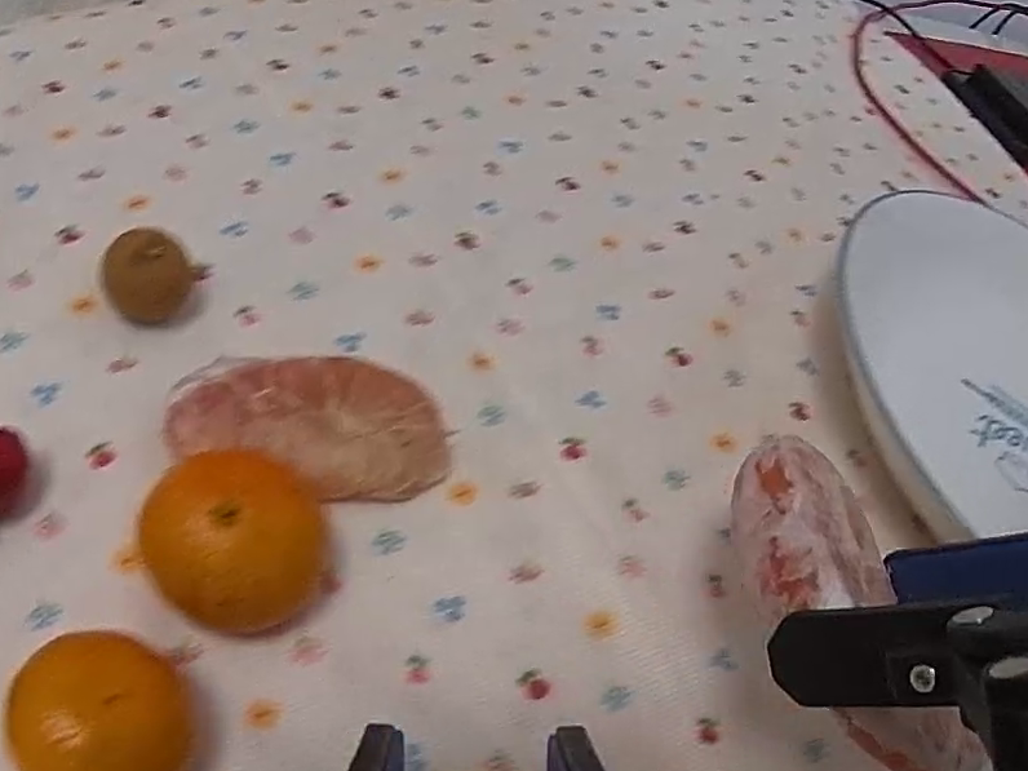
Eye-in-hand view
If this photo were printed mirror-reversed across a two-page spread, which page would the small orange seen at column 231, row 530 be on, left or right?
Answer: right
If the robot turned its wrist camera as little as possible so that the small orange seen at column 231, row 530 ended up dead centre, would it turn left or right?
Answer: left
